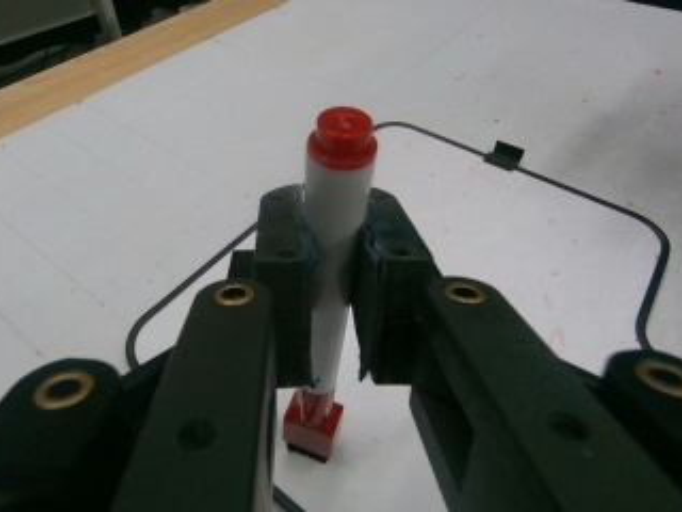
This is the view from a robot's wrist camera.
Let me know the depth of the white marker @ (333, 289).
9.8 centimeters.
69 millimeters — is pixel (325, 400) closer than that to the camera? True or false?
False
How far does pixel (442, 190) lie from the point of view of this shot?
The camera is 24.3 centimeters from pixel (442, 190).
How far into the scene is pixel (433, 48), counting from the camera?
I'd estimate 35.9 centimeters.
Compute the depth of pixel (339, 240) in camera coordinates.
9.2 centimeters or so.
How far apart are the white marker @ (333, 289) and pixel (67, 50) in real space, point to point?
Straight line: 173.1 centimeters.
